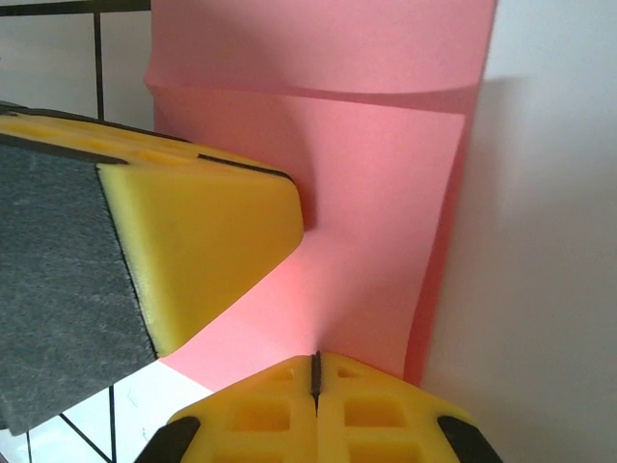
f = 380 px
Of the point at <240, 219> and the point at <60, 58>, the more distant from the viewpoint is the point at <60, 58>.
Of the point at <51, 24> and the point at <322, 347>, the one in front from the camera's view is the point at <322, 347>.
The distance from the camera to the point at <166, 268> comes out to 63 millimetres.
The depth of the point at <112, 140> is 81 millimetres.
